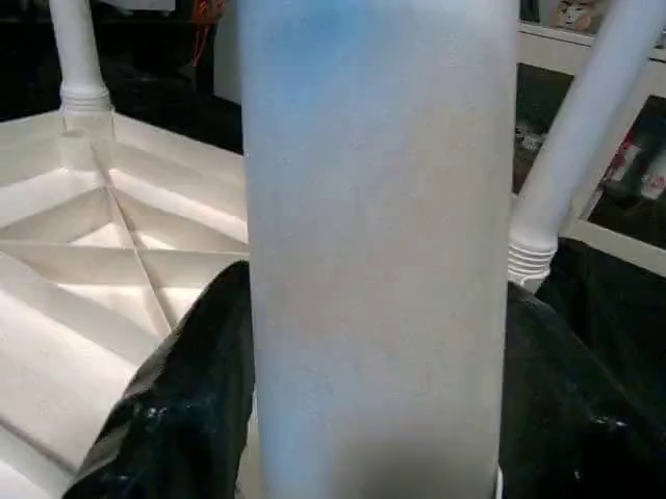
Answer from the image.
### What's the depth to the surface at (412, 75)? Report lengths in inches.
2.4 in.

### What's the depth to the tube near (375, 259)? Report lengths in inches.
2.6 in.

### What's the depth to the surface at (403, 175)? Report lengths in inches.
2.5 in.

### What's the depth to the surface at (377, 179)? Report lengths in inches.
2.5 in.

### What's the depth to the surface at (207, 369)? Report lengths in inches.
2.6 in.

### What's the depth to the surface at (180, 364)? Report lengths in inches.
2.6 in.

